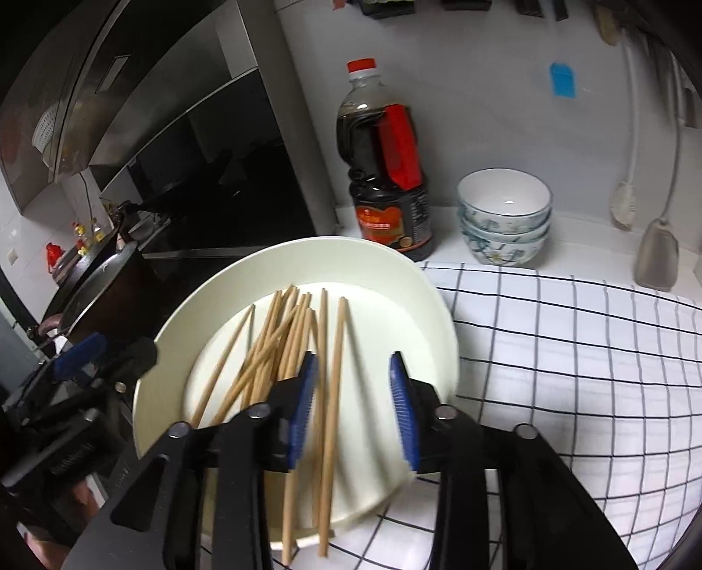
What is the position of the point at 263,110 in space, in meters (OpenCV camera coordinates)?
(-0.113, -0.241, 0.270)

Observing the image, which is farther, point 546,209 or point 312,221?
point 312,221

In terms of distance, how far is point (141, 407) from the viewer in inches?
7.02

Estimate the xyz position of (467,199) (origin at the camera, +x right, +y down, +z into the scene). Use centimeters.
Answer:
(12.8, -11.1, 26.7)

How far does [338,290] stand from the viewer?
0.303 m

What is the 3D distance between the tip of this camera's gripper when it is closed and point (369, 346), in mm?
117

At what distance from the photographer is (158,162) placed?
396 mm

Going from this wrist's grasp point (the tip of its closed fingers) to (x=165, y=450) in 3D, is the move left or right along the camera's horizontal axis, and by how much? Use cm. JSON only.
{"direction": "left", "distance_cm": 5.3}

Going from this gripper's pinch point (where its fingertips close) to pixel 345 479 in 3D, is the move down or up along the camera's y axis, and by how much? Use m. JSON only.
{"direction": "down", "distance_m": 0.095}

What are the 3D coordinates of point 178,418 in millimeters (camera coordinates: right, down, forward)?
(-184, 127, 221)

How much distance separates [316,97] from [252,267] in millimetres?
267

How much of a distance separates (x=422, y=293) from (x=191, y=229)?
542 millimetres

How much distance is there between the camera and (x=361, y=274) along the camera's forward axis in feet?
0.930

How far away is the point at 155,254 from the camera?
2.255 ft

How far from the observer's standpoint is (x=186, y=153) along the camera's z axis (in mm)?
358

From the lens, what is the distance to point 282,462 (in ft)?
0.209

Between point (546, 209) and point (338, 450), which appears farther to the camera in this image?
point (546, 209)

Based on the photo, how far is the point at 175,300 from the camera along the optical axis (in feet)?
1.173

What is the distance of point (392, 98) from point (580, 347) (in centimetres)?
32.2

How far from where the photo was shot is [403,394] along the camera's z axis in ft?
0.294

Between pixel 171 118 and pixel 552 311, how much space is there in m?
0.617

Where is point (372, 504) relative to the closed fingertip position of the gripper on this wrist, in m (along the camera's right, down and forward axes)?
(0.012, 0.104, 0.017)

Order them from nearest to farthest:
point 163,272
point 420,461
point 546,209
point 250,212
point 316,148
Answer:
point 420,461 → point 546,209 → point 316,148 → point 250,212 → point 163,272

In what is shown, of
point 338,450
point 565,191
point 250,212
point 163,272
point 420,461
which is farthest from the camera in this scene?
point 163,272

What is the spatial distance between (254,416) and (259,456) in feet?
0.046

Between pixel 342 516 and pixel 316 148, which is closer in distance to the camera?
pixel 342 516

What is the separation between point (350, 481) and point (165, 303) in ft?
1.129
